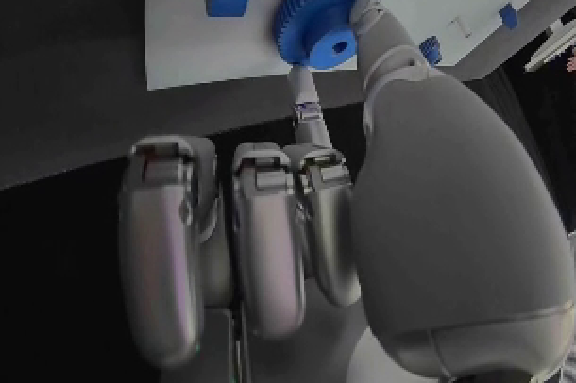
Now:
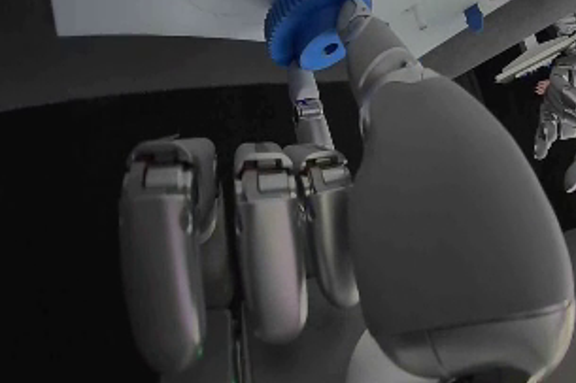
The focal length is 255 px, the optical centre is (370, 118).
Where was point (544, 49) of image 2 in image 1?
[570, 30]
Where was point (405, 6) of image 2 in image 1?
[450, 18]
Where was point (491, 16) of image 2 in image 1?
[523, 10]
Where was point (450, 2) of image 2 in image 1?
[489, 8]
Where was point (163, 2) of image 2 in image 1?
[252, 47]
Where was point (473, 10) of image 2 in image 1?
[507, 9]
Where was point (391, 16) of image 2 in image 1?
[440, 29]
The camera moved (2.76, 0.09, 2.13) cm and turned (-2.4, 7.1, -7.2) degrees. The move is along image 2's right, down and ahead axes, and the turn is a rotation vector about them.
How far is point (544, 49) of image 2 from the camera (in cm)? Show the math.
Match in image 1: (570, 30)
Lens distortion: too large to triangulate
Depth by eye ≈ 126.0 cm
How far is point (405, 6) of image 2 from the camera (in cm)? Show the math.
Match in image 1: (450, 18)
Lens distortion: too large to triangulate
Depth by eye ≈ 21.0 cm
